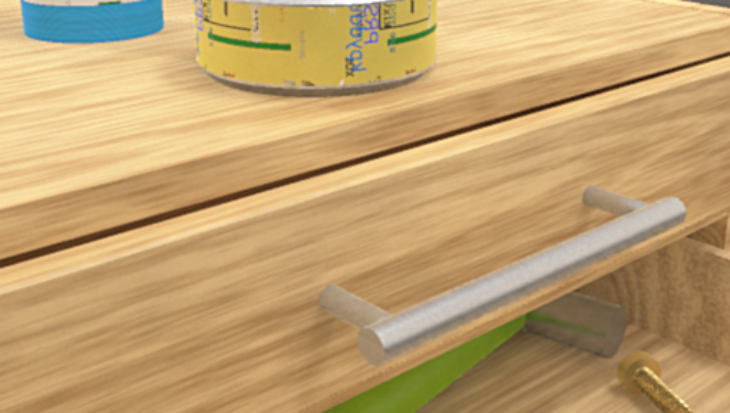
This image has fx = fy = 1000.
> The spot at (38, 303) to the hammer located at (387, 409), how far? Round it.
Around 21 centimetres.
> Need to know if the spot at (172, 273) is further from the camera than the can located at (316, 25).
No.
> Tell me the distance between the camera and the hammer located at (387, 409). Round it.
Around 42 centimetres.
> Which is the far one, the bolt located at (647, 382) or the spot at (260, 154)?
The bolt located at (647, 382).
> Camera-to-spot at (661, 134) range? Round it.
Around 40 centimetres.
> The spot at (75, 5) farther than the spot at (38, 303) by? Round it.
Around 16 centimetres.
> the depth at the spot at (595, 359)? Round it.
Around 49 centimetres.
